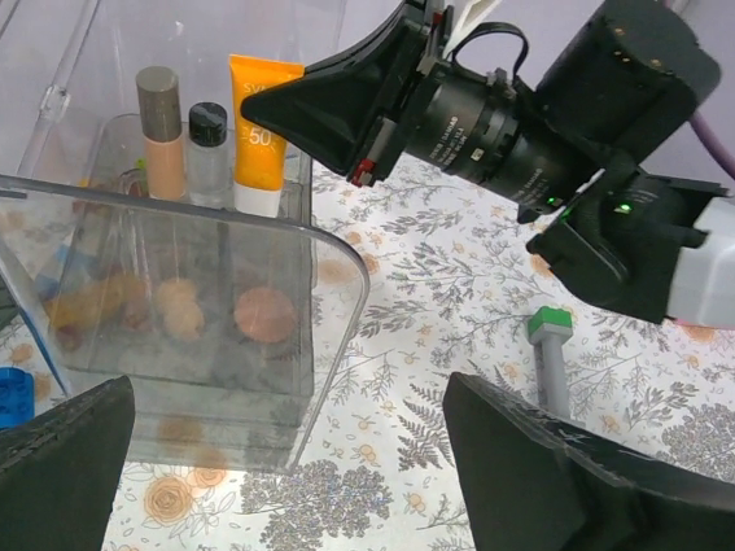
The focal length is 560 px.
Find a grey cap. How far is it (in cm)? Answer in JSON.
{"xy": [158, 83], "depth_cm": 39.6}
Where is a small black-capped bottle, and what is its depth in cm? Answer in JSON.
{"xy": [208, 119], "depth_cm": 42.2}
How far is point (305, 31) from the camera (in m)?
0.414
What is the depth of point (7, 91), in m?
0.256
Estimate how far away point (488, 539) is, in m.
0.118
